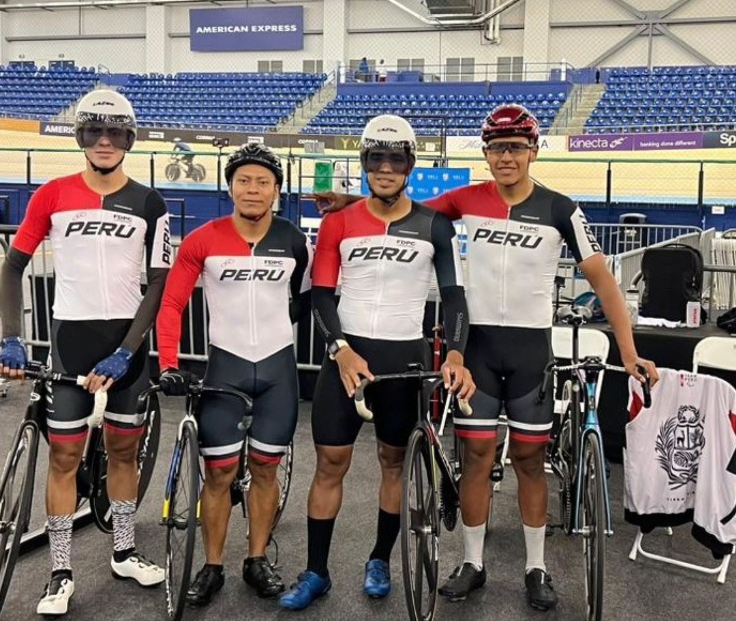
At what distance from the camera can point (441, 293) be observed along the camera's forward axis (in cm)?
290

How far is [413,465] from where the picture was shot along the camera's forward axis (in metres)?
2.70

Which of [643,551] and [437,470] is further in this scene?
[643,551]

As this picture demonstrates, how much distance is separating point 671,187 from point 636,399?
36.9ft

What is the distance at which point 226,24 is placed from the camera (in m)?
24.8

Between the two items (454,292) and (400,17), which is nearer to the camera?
(454,292)

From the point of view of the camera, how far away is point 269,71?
25071mm

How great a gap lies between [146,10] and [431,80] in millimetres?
10014

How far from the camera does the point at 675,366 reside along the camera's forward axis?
4.43 m

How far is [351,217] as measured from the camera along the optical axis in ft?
9.50

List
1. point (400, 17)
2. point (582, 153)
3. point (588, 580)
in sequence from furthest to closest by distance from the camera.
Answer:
point (400, 17)
point (582, 153)
point (588, 580)

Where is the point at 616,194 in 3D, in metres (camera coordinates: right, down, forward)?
(4.35, -2.03, 13.82)

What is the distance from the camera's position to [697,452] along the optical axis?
337 centimetres

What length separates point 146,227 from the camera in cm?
293

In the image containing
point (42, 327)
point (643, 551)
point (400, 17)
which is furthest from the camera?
point (400, 17)

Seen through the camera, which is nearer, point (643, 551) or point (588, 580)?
point (588, 580)

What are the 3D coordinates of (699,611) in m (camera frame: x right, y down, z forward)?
(1.26, 1.15, 2.99)

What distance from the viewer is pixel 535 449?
295 centimetres

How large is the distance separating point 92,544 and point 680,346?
320 cm

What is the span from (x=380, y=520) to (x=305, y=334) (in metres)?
2.91

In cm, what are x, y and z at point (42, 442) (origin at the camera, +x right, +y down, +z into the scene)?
(-202, 82, 490)

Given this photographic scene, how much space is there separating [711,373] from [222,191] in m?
10.8

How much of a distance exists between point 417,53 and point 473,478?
22082 millimetres
